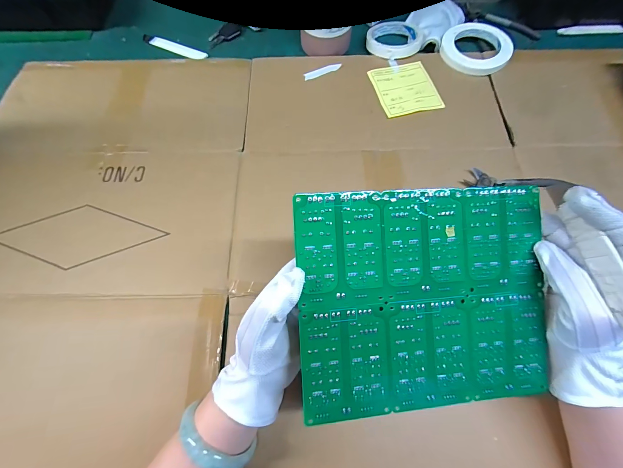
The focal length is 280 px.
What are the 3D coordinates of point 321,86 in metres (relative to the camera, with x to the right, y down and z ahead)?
(0.017, -0.241, 0.464)

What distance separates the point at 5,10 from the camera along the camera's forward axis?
0.491 m

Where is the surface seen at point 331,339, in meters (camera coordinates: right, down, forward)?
(0.015, 0.081, 0.218)

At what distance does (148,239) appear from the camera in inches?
14.03

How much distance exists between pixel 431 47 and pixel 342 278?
48.4cm

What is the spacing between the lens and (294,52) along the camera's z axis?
1.674ft

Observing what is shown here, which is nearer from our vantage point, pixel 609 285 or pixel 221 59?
pixel 609 285

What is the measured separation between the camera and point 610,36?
502 millimetres

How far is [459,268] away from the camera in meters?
0.232

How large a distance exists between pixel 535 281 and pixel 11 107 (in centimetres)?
72.5

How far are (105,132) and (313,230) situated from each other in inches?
15.92

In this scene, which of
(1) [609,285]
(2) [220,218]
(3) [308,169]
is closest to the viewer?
(1) [609,285]

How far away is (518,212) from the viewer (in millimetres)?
237

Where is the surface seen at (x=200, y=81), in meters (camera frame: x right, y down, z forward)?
(-0.186, -0.255, 0.474)

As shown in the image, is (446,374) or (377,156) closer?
(446,374)

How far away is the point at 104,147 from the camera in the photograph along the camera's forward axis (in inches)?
16.31

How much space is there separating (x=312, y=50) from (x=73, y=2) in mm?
435

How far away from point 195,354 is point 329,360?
169mm

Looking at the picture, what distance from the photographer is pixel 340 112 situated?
1.461 ft

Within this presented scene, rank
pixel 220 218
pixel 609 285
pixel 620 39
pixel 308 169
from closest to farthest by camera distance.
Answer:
pixel 609 285 → pixel 220 218 → pixel 308 169 → pixel 620 39

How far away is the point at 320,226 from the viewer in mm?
217

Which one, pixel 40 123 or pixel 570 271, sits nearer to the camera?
pixel 570 271

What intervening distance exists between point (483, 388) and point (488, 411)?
0.088 meters
